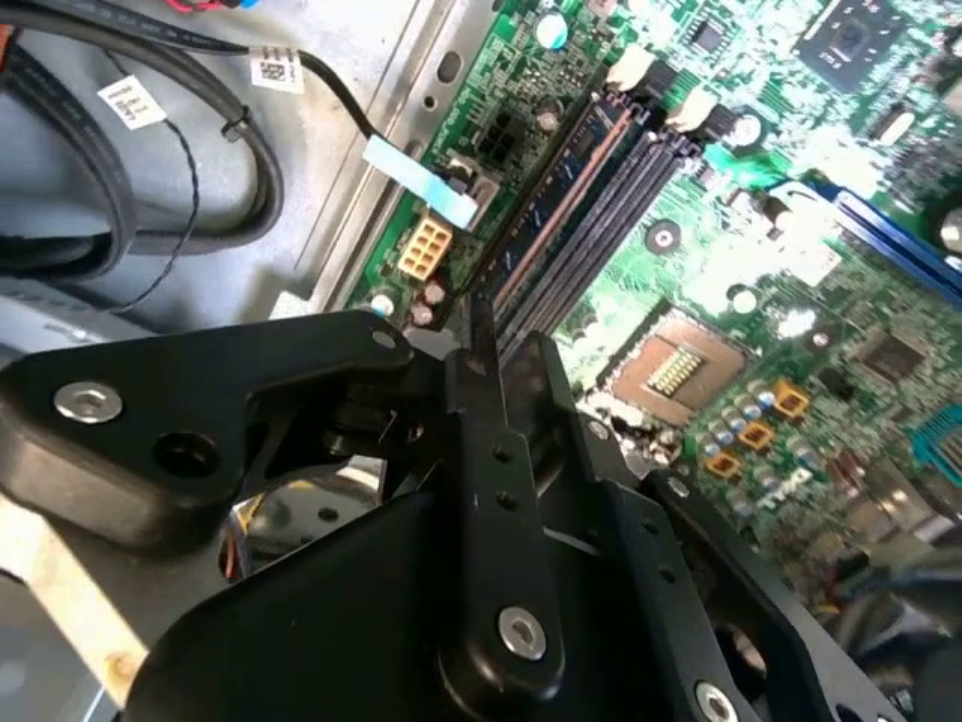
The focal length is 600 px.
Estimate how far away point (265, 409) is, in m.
0.086
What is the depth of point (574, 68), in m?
0.168
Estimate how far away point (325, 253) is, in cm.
21.1
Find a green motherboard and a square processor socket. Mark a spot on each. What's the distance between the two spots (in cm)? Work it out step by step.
Green motherboard: at (827, 352), depth ≈ 21.9 cm
Square processor socket: at (677, 369), depth ≈ 22.2 cm
Gap across the image ≈ 5.6 cm
Depth gap = 22.2 - 21.9 = 0.3 cm
Straight-line distance = √(gap across the image² + depth gap²) = √(5.6² + 0.3²) = 5.6 cm
